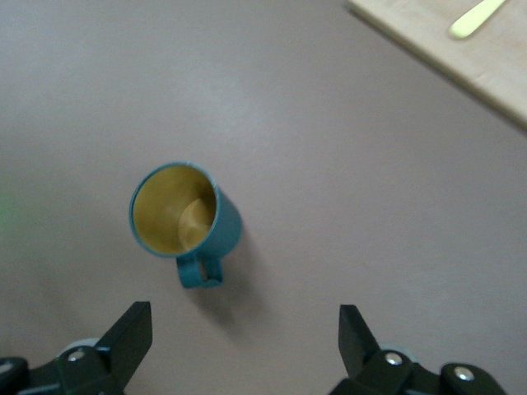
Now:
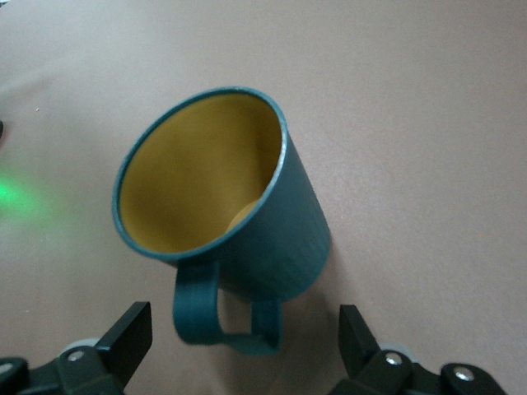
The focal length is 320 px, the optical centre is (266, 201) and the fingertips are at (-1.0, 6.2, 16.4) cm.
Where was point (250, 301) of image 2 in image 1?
[205, 262]
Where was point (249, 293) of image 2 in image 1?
[206, 260]
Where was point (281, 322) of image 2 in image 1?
[221, 268]
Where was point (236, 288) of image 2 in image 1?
[201, 259]
